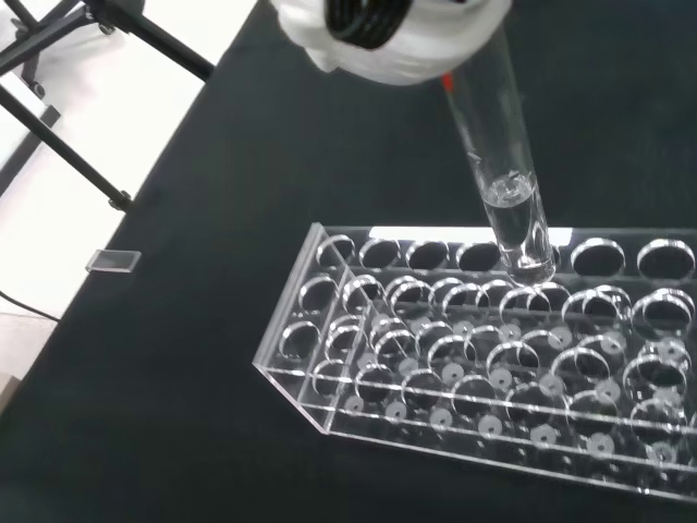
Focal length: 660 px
quick q: pixel (395, 481) under 20 cm from the cam? Format: JSON

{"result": false}

pixel (394, 201) or pixel (667, 321) nearer to camera
Format: JSON

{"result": "pixel (667, 321)"}

How far off is pixel (394, 201) from pixel (571, 173)? I need it in cm. No need to be exact. Format: JSON

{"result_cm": 11}

Q: distance between pixel (395, 481) and pixel (667, 321)? I need it in cm. No need to be exact. Format: JSON

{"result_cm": 14}

Pixel (571, 173) is how far from the camera? I need it in cm. No need to be exact. Format: JSON

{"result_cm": 38}

